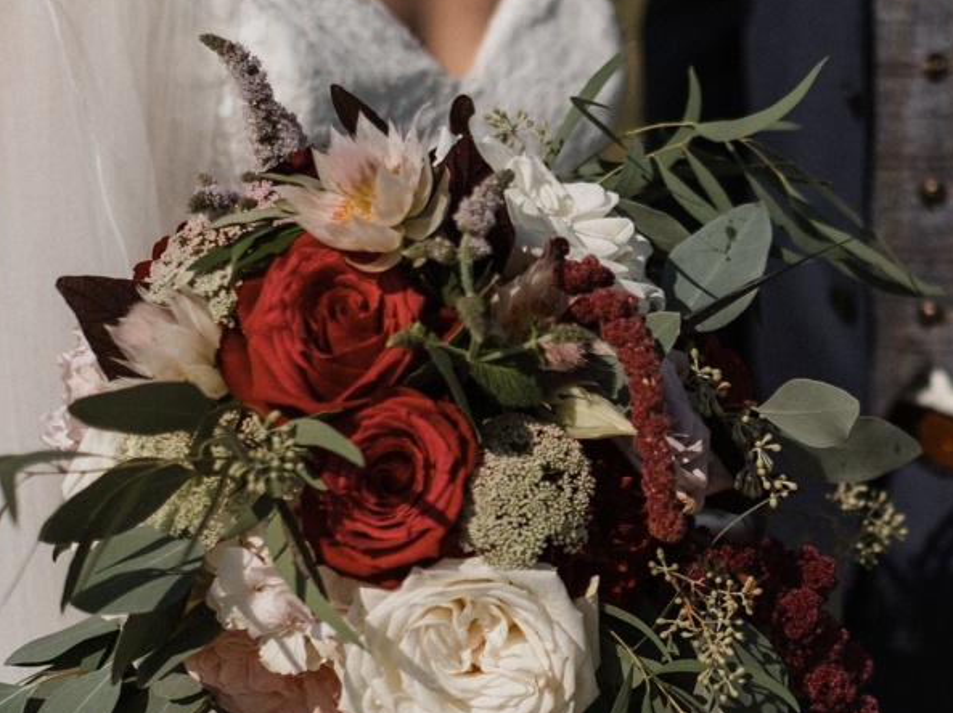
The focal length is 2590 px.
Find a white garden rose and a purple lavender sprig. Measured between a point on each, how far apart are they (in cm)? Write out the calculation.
White garden rose: pixel (471, 664), depth ≈ 96.7 cm
Purple lavender sprig: pixel (261, 106), depth ≈ 100.6 cm
Gap in the image plane ≈ 23.1 cm
Depth gap = 100.6 - 96.7 = 3.9 cm
Total distance = sqrt(gap in the image plane^2 + depth gap^2) = sqrt(23.1^2 + 3.9^2) = 23.4 cm
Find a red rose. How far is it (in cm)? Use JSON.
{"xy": [317, 333], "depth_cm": 96.1}
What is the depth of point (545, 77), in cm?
124.4
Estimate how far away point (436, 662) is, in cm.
96.2
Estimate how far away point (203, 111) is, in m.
1.141
